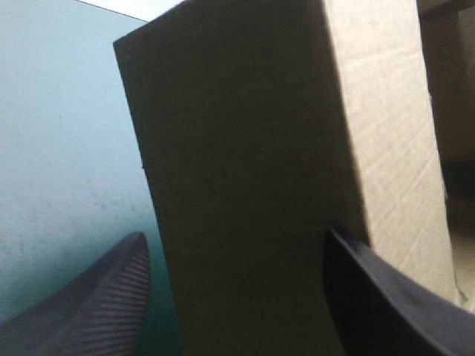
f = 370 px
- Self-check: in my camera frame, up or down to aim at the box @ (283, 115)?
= up
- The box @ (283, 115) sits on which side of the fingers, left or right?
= right
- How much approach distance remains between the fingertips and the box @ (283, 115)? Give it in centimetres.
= 1.5
